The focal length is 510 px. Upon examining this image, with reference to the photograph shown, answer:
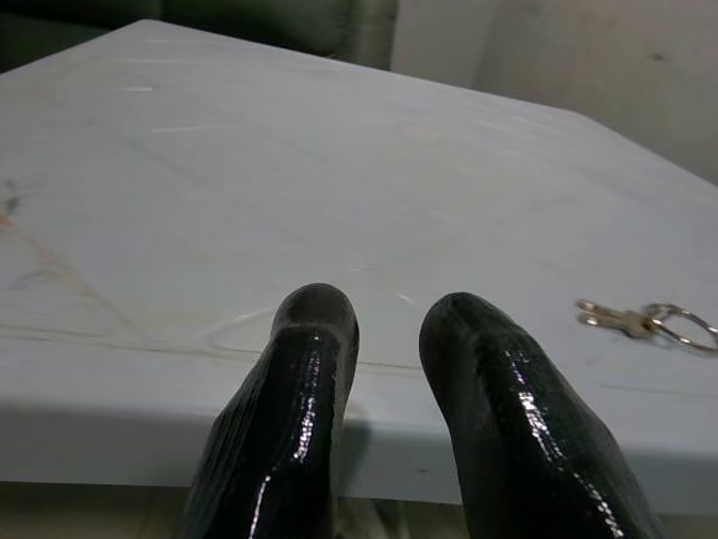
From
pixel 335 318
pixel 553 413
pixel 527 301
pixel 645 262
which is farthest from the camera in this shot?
pixel 645 262

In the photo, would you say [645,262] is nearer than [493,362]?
No

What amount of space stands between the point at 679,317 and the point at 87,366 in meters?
0.311

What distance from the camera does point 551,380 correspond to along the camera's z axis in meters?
0.069

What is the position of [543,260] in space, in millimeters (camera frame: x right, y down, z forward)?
(123, -6, 335)

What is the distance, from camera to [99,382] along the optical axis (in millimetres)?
166

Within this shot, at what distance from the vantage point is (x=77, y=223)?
9.71 inches

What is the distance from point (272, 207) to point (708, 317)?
0.904 feet

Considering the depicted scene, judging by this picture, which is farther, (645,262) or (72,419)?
(645,262)

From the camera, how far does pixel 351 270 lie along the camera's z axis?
0.878ft

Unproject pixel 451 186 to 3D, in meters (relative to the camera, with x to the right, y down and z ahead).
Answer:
(0.079, -0.070, 0.426)

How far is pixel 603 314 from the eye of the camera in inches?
11.18

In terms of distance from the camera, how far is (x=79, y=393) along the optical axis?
0.160 meters

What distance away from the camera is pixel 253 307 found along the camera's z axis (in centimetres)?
22.0

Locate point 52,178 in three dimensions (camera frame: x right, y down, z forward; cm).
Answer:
(-17.2, -5.1, 28.0)

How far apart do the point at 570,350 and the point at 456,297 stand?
17.6 cm

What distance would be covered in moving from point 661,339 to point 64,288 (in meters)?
0.294

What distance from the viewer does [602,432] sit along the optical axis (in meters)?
0.065

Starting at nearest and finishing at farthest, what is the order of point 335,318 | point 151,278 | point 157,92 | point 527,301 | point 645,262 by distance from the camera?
point 335,318 → point 151,278 → point 527,301 → point 645,262 → point 157,92

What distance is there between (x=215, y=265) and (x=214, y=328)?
48 millimetres

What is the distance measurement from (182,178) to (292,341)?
273 millimetres

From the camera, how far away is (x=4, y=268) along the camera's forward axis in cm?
20.5

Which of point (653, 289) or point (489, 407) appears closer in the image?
point (489, 407)
